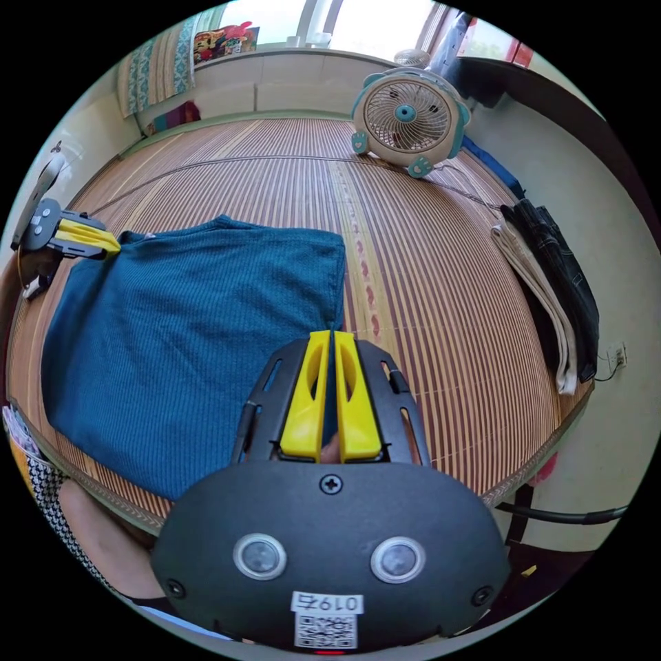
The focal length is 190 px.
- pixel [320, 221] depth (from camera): 34.1 centimeters
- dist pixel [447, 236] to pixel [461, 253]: 5.5 centimeters
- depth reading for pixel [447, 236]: 39.0 centimeters
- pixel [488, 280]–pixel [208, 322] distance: 56.1 centimeters
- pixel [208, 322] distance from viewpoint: 23.5 centimeters
